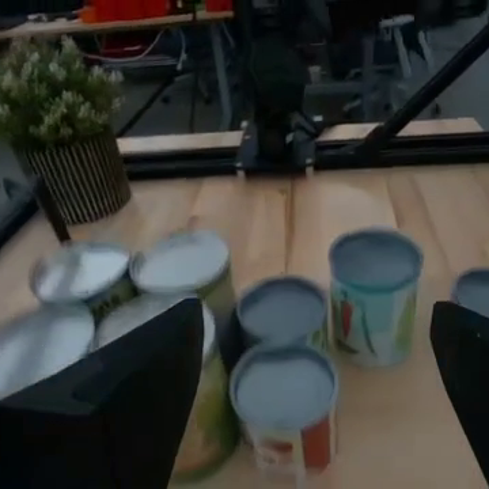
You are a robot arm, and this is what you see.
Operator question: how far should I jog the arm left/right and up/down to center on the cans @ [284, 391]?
left 1.2 cm, down 11.9 cm
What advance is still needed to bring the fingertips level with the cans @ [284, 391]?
roughly 12.7 cm
